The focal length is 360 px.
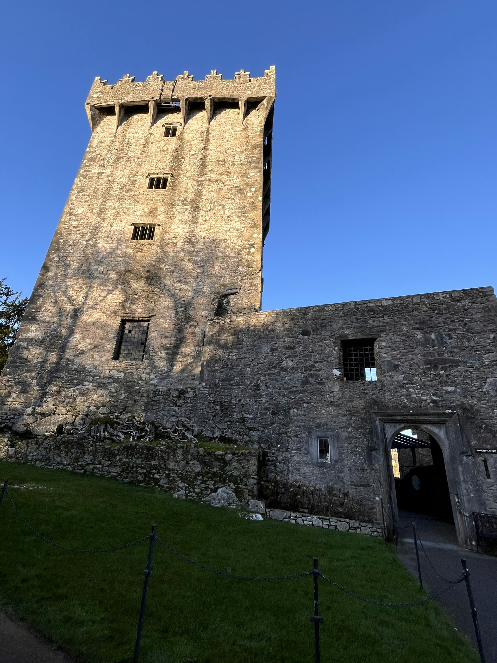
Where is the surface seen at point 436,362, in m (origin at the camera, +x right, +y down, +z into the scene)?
(5.94, 0.95, 11.88)

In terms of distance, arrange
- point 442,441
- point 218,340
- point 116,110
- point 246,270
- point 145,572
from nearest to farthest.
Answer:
point 145,572, point 442,441, point 218,340, point 246,270, point 116,110

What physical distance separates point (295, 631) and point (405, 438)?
1762cm

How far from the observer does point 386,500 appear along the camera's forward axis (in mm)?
10991

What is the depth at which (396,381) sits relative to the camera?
39.7 ft

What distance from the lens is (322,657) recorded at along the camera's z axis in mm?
4419

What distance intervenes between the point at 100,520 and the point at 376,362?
933 cm

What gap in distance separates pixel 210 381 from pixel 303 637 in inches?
412

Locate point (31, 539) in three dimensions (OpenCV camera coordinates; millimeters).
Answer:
(-3897, 3694, 6547)

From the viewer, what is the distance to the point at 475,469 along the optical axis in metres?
10.6

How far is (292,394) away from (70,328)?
457 inches

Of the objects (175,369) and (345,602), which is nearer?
(345,602)

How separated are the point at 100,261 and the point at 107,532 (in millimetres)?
14907

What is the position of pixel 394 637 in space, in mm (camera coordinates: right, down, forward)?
(1891, 3979, 5028)

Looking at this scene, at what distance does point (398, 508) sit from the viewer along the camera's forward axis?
16602mm

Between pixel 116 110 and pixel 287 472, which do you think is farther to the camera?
pixel 116 110

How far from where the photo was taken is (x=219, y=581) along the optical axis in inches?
238

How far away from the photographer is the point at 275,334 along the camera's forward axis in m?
14.3

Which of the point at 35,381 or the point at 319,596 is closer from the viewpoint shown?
the point at 319,596

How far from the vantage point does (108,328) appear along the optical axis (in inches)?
695

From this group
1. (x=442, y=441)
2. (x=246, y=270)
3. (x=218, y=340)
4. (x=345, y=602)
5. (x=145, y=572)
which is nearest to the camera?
(x=145, y=572)

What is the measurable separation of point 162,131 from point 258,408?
18.7 metres

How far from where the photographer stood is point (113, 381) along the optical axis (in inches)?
649
